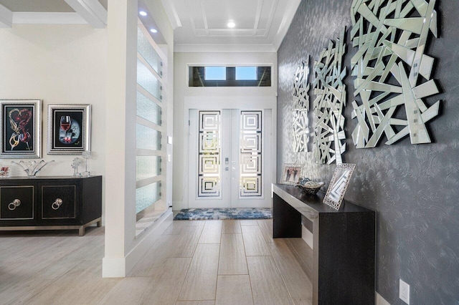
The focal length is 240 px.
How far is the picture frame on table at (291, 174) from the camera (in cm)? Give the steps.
Opposite edges: (294, 163), (290, 185)
Real span ≈ 29.3 cm
Span in the image = sqrt((294 - 290)^2 + (185 - 163)^2) = 22 px
Depth = focal length * real span / span in the image = 240 * 29.3 / 22 = 319.6 cm
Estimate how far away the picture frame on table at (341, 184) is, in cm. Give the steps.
Opposite edges: (346, 163), (330, 206)
Real span ≈ 35.7 cm
Span in the image = sqrt((346 - 330)^2 + (206 - 163)^2) = 46 px
Depth = focal length * real span / span in the image = 240 * 35.7 / 46 = 186.3 cm
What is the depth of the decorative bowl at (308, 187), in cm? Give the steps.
Opposite edges: (296, 185), (322, 187)
Real span ≈ 25.6 cm
Span in the image = sqrt((322 - 296)^2 + (187 - 185)^2) = 26 px
Depth = focal length * real span / span in the image = 240 * 25.6 / 26 = 236.3 cm
